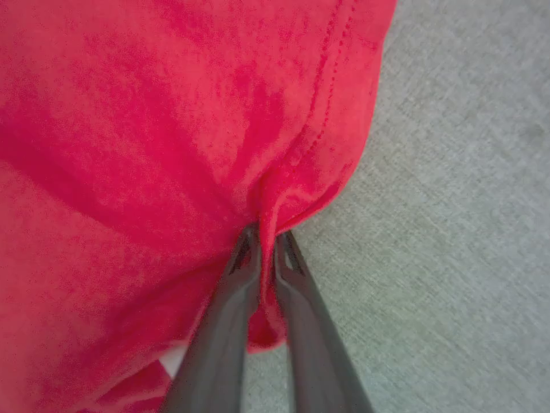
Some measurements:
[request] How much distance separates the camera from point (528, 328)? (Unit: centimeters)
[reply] 9.7 cm
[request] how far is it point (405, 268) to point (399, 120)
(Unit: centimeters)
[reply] 4.7 cm
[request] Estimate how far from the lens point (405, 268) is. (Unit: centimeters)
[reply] 9.4 cm
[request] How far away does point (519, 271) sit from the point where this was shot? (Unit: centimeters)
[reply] 9.5 cm
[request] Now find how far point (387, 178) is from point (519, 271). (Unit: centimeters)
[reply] 5.4 cm
